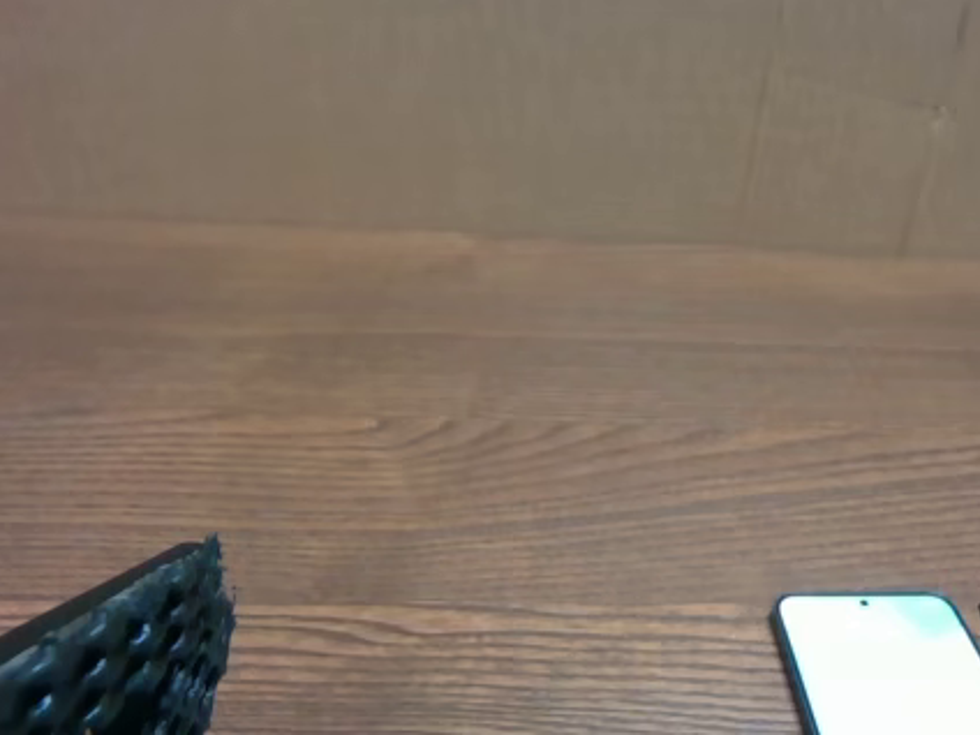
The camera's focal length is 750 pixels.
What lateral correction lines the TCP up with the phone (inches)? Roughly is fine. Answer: 4 in to the right
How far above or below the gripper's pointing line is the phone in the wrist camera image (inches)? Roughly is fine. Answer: 7 in down
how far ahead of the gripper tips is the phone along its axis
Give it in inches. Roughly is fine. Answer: about 5 in
